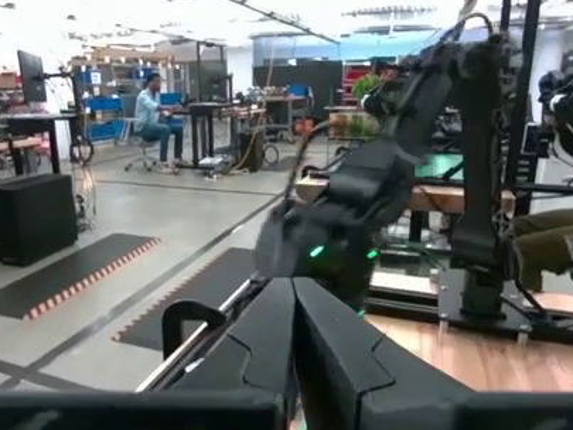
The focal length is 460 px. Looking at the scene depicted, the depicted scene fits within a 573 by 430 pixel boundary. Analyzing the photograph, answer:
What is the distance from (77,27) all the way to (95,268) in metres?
3.57

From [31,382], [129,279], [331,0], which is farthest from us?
[331,0]

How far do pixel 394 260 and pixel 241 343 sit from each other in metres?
2.70

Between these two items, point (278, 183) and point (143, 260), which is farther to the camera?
point (278, 183)

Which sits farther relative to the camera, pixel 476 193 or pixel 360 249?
pixel 476 193

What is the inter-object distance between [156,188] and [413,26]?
337.1 centimetres

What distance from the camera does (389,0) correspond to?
505.2 cm

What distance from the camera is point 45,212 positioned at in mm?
3224

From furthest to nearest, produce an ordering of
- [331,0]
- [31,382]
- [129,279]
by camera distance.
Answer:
[331,0] → [129,279] → [31,382]

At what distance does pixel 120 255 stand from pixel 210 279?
818mm

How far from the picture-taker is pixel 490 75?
553 mm

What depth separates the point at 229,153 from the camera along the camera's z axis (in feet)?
19.32

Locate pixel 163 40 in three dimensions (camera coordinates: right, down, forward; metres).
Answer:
(-1.511, -2.135, 5.510)

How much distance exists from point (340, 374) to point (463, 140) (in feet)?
2.00

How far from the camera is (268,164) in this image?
5.88 m

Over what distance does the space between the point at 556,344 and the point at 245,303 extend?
1.527 ft

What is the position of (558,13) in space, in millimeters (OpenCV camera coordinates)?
(2651, -1976, 4675)

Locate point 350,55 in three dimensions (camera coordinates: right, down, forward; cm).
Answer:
(71.7, -182.3, 532.8)

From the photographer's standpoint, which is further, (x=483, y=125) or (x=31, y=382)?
(x=31, y=382)

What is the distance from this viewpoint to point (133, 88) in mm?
5498

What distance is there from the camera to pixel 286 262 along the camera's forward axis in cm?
39.5

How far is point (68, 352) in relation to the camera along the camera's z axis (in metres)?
2.10

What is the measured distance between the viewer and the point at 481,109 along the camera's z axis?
0.58 m
